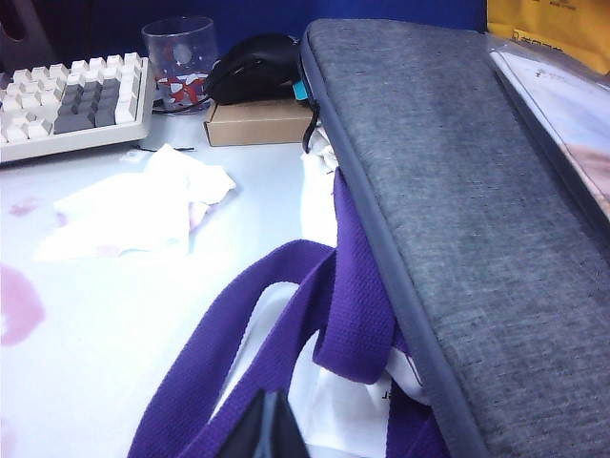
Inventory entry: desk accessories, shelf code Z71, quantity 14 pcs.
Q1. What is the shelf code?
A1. Z71

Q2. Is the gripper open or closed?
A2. It looks closed.

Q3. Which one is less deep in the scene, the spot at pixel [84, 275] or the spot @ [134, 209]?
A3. The spot at pixel [84, 275] sits closer.

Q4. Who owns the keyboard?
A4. Can't tell from the photo.

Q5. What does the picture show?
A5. A white tabletop holds a keyboard, a clear cup, a black mouse on a cardboard box, a crumpled white tissue, a purple strap and a long grey fabric-covered object, with a dark gripper tip at the bottom.

